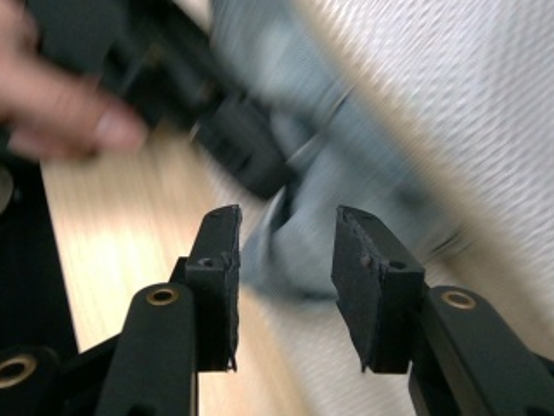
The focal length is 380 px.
Estimate depth: the cloth seen at (317,226). (in cm) -> 15.8
Estimate depth: the point at (96,356). (in cm) -> 6.2
Estimate depth: the point at (348,288). (in cm) -> 9.0
Estimate depth: the point at (128,167). (in cm) -> 19.6
Estimate depth: the point at (386,316). (in cm) -> 7.3
